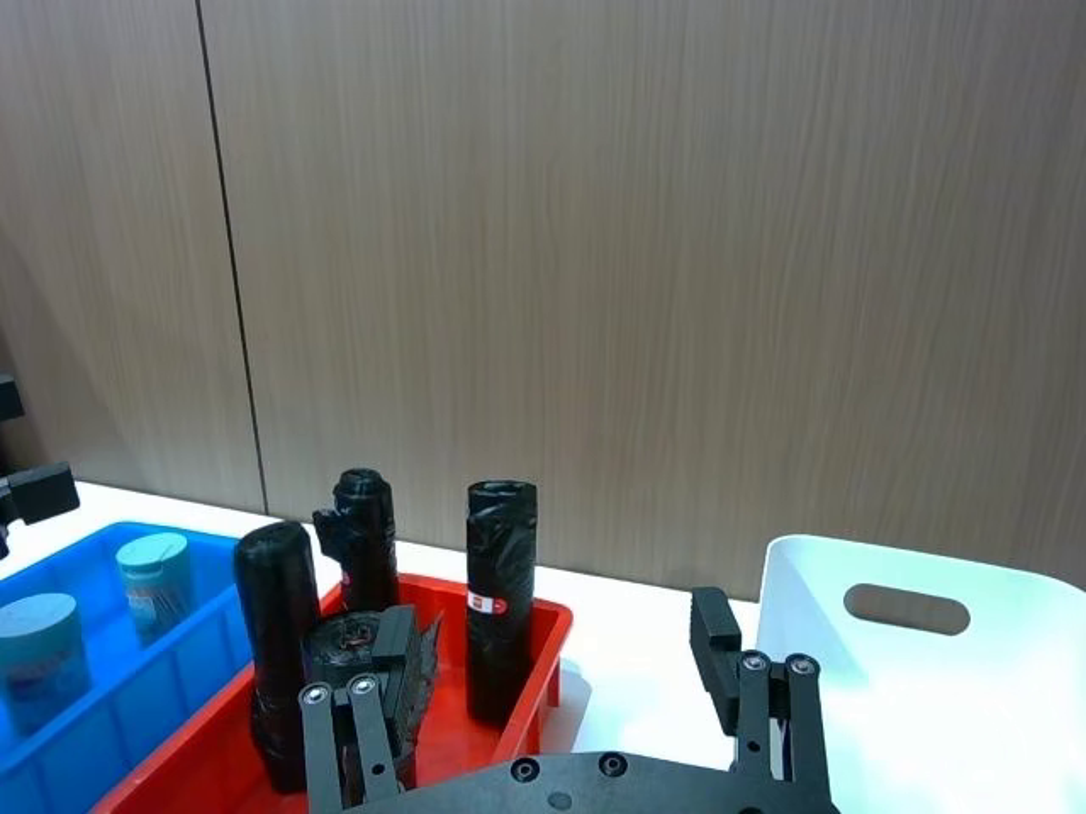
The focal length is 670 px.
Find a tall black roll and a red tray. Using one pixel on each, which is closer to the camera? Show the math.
Tall black roll: at (499, 504), depth ≈ 41.8 cm
Red tray: at (206, 770), depth ≈ 36.4 cm
Depths: 36.4 < 41.8
Closer to the camera: red tray
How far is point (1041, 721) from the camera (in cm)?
42.6
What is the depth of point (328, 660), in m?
0.244
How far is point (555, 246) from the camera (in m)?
0.556
